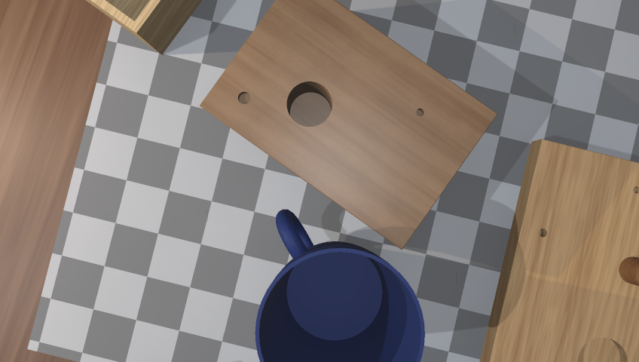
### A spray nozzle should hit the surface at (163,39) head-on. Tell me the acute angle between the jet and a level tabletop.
approx. 0°

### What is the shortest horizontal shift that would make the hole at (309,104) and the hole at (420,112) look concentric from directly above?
approx. 7 centimeters

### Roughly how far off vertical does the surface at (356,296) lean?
approx. 90°

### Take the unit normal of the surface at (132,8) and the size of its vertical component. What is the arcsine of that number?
approx. 90°

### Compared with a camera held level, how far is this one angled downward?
approx. 88°

